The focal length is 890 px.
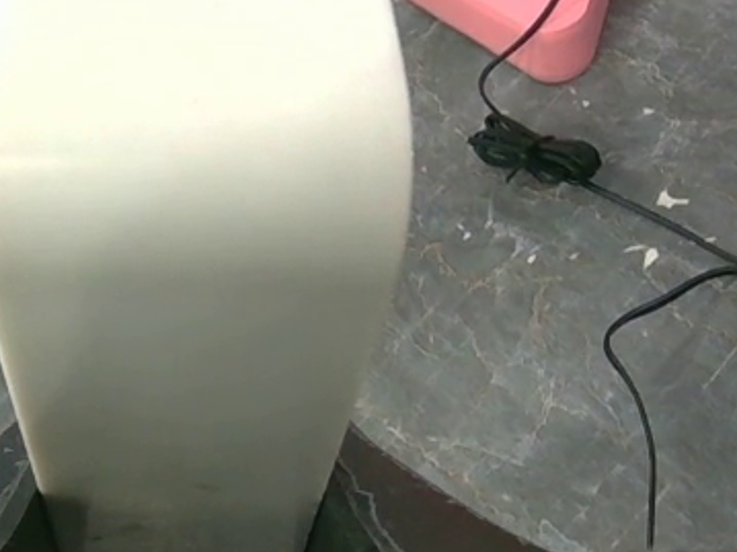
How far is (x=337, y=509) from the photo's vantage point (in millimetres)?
90

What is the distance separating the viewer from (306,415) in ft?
0.257

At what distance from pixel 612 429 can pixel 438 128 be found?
0.171 meters

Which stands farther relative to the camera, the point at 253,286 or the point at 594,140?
the point at 594,140

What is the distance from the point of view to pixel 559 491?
30.5cm

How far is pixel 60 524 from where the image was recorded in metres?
0.095

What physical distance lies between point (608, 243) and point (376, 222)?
302mm

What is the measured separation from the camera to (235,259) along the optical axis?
0.062m

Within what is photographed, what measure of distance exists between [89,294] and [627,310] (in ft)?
0.955

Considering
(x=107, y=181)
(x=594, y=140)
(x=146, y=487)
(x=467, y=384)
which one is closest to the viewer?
(x=107, y=181)

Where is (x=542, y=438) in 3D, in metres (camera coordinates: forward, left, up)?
(0.318, -0.057, -0.055)

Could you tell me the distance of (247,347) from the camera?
70mm

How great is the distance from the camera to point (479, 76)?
0.432 metres

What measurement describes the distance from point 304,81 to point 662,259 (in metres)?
0.295

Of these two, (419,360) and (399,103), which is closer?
(399,103)

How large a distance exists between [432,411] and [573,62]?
0.534ft

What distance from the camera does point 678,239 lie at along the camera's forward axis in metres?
0.341

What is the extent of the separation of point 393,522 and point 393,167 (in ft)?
0.127

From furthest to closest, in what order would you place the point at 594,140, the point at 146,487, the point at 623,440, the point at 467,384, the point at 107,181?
1. the point at 594,140
2. the point at 467,384
3. the point at 623,440
4. the point at 146,487
5. the point at 107,181

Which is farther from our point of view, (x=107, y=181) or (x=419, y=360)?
(x=419, y=360)

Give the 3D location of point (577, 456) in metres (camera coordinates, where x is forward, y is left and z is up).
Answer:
(0.309, -0.067, -0.059)

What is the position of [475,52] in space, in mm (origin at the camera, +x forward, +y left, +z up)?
(442, -48, 106)

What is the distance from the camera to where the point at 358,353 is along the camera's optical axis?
0.235 feet
